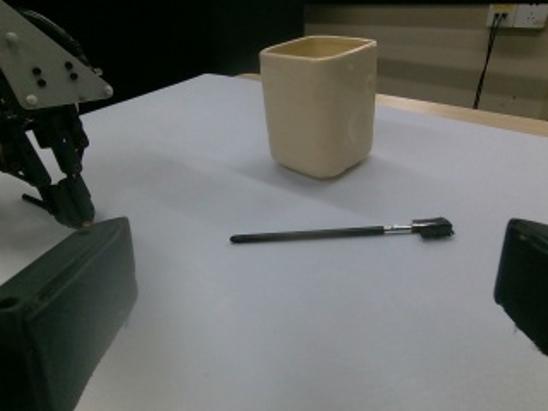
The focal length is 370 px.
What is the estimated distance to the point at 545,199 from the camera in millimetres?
286

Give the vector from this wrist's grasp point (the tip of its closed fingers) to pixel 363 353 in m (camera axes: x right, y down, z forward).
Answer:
(0.036, 0.069, 0.081)

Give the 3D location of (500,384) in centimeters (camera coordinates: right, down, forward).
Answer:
(10.7, 8.5, 17.2)

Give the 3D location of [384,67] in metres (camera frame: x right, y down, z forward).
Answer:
(0.460, -0.573, 1.533)

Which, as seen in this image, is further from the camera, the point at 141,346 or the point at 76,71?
the point at 76,71

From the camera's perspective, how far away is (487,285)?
222 millimetres

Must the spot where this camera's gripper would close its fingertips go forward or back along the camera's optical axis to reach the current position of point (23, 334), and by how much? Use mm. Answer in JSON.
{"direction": "back", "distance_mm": 61}

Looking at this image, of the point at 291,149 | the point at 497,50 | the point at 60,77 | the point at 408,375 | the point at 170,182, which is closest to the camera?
the point at 408,375

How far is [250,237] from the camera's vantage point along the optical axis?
0.281 metres

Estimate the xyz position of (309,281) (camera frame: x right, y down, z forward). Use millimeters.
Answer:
(23, 49, 240)

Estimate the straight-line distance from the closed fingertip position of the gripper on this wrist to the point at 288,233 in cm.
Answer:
16.6

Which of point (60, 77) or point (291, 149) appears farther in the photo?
point (291, 149)

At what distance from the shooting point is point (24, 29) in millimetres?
227

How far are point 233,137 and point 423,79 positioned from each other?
49.80 inches

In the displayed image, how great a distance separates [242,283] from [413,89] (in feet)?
4.865

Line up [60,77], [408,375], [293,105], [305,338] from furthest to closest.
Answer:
[293,105] → [60,77] → [305,338] → [408,375]

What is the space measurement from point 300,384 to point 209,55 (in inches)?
42.42

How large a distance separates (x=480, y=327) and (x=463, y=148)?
0.745 ft

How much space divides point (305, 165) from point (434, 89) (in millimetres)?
1332

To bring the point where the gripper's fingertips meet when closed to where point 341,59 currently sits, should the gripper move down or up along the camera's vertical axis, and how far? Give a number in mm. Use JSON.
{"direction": "up", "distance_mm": 121}

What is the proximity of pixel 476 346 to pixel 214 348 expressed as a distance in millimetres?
139

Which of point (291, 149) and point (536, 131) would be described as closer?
point (291, 149)

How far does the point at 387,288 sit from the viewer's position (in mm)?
228

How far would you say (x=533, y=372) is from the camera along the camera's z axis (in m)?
0.175

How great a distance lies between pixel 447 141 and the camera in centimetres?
38.6

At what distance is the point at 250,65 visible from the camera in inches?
49.00

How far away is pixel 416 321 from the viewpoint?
0.206 m
